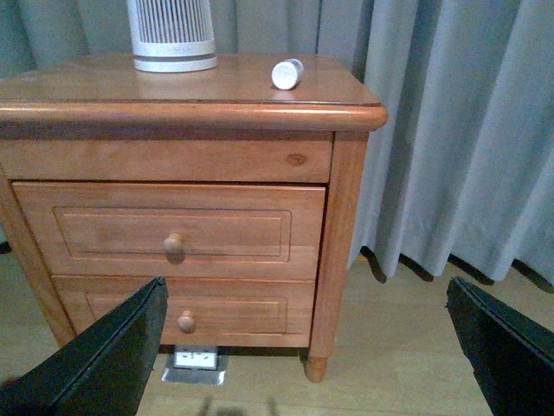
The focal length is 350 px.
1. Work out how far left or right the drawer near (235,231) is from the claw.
Left: 0.062 meters
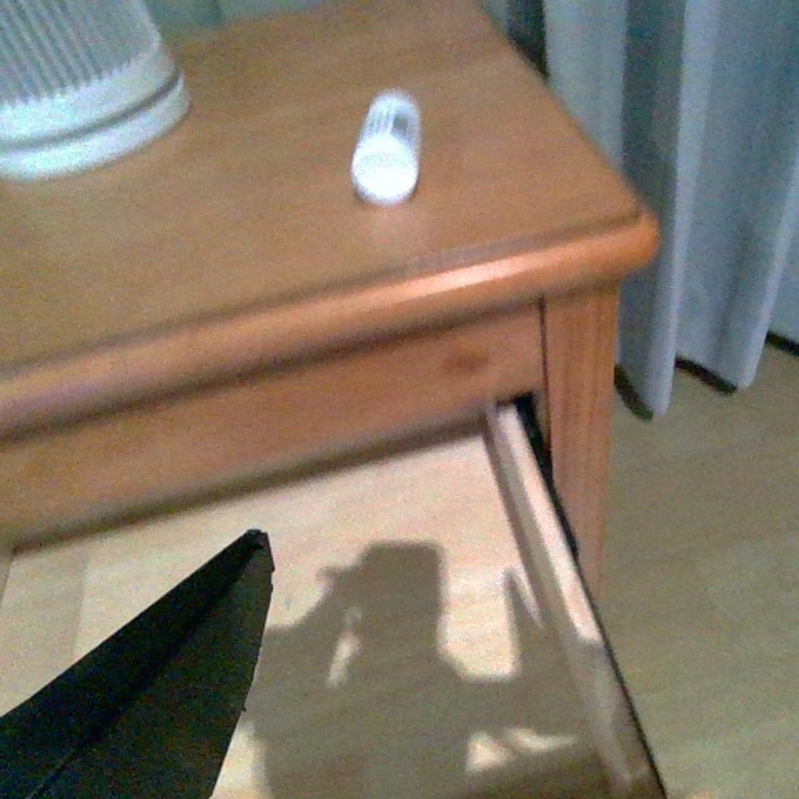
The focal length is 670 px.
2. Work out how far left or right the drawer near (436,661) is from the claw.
Left: 0.034 meters
